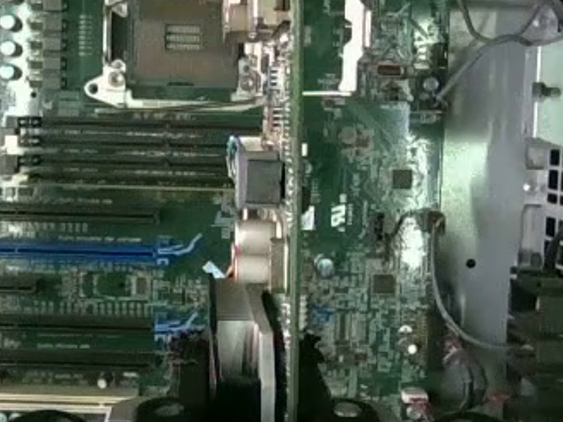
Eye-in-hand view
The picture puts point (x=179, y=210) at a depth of three hundred sixty-five millimetres.
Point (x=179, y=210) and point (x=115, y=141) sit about fifty millimetres from each other.
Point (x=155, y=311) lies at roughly three hundred seventy-one millimetres from the camera.
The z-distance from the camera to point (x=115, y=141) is three hundred fifty-five millimetres.
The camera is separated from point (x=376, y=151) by three hundred seventy-five millimetres.
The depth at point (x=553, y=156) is three hundred ninety-four millimetres.
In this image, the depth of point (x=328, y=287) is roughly three hundred eighty-one millimetres.
